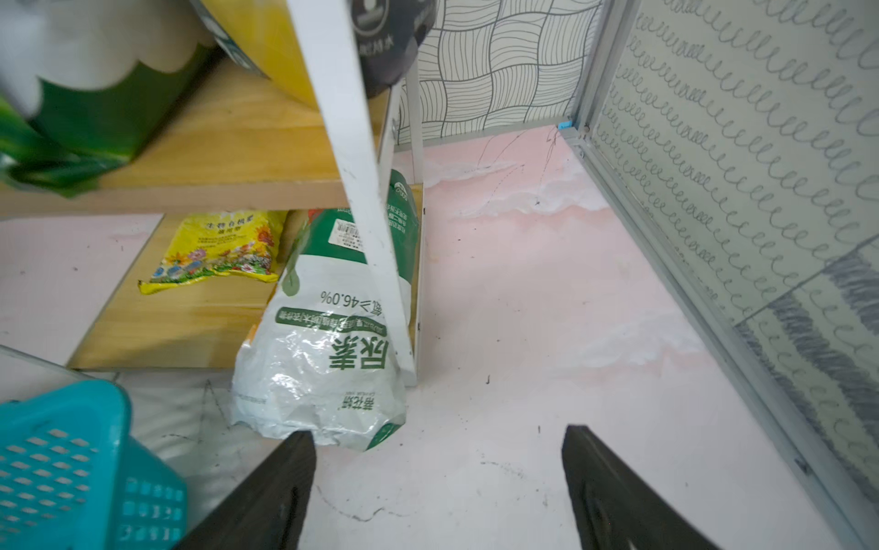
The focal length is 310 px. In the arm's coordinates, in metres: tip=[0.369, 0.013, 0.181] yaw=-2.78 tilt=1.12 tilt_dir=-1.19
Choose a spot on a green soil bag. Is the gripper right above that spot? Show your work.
Green soil bag: at (99, 62)
Spot straight below the gripper: (448, 490)
Gap right in the image ~ -0.104 m
Gap up in the image ~ 0.090 m
Image right, in the arm's axes = (cos(yaw), sin(yaw)) = (cos(-2.78), sin(-2.78)) = (-0.935, -0.354)
Image up, in the arm's axes = (-sin(yaw), cos(yaw)) = (0.354, -0.935)
Move = gap right * image right + gap up * image up = -0.104 * (-0.935, -0.354) + 0.090 * (0.354, -0.935) = (0.129, -0.047) m
New position = tip + move = (0.369, 0.013) + (0.129, -0.047) = (0.498, -0.034) m
Distance to move = sqrt(0.129**2 + (-0.047)**2) = 0.137 m
Lined up (within 0.02 m)? 0.137 >= 0.02, so no
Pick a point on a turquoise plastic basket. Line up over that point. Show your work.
Turquoise plastic basket: at (89, 493)
Spot straight below the gripper: (448, 490)
Gap right in the image ~ -0.170 m
Gap up in the image ~ -0.008 m
Image right, in the arm's axes = (cos(yaw), sin(yaw)) = (cos(-2.78), sin(-2.78)) = (-0.935, -0.354)
Image up, in the arm's axes = (-sin(yaw), cos(yaw)) = (0.354, -0.935)
Move = gap right * image right + gap up * image up = -0.170 * (-0.935, -0.354) + (-0.008) * (0.354, -0.935) = (0.156, 0.068) m
New position = tip + move = (0.369, 0.013) + (0.156, 0.068) = (0.525, 0.081) m
Distance to move = sqrt(0.156**2 + 0.068**2) = 0.170 m
Lined up before the move (within 0.02 m)? 0.170 >= 0.02, so no
